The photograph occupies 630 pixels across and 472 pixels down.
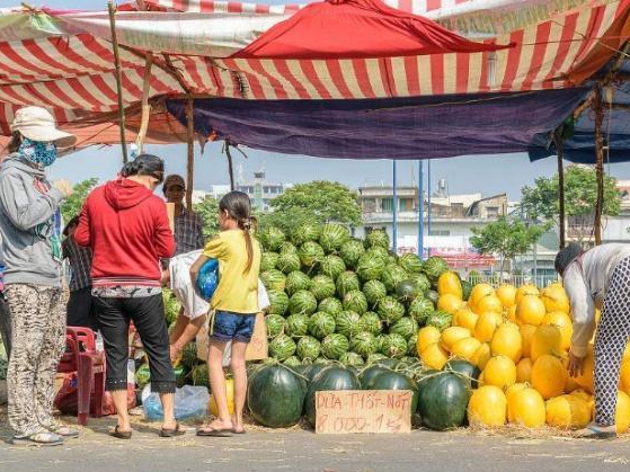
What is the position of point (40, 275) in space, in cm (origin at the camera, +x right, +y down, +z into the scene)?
(-173, 25, 541)

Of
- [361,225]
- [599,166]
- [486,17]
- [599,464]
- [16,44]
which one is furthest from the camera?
[361,225]

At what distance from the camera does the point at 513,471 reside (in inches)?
196

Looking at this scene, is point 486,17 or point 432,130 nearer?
point 486,17

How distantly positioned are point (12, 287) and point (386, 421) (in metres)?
2.75

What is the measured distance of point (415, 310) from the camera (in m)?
7.93

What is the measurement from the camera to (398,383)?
638 cm

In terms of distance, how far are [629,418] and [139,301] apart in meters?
3.50

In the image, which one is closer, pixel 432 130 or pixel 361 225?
pixel 432 130

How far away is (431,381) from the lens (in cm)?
647

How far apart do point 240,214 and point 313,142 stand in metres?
5.75

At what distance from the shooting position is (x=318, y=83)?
29.7 feet

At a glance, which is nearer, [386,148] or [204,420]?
[204,420]

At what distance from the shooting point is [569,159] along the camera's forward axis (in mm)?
12809

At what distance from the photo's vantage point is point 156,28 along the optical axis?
664 centimetres

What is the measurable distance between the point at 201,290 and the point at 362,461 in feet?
5.87

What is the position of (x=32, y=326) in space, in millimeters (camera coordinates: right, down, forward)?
(-1776, 566, 5408)

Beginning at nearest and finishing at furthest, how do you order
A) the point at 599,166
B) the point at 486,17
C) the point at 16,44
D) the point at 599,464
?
the point at 599,464 → the point at 486,17 → the point at 16,44 → the point at 599,166

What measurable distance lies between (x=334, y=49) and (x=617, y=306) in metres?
2.71

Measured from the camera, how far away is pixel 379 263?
8254mm

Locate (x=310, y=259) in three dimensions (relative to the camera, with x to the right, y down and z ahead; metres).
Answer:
(-0.04, 0.23, 8.24)

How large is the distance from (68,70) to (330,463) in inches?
212

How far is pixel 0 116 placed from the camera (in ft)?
35.6
